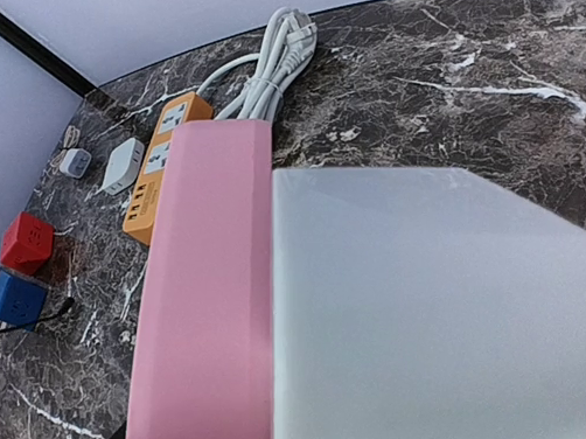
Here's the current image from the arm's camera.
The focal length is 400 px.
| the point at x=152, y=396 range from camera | 2.8 in |
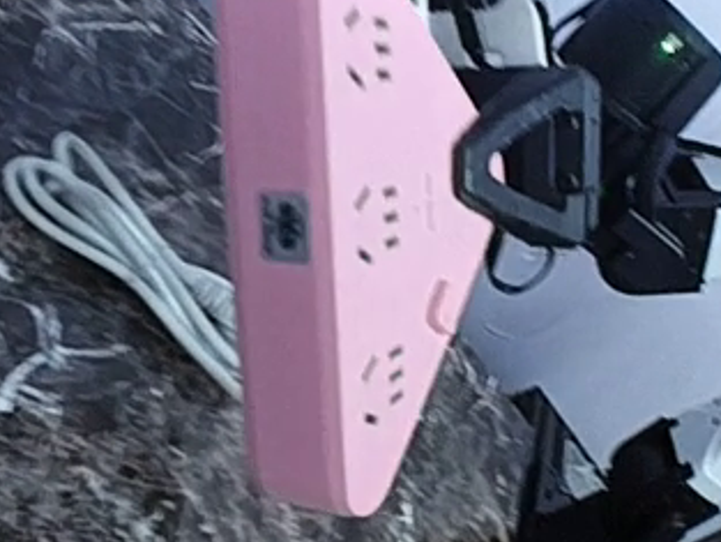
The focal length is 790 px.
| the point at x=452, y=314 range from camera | 9.1 in |
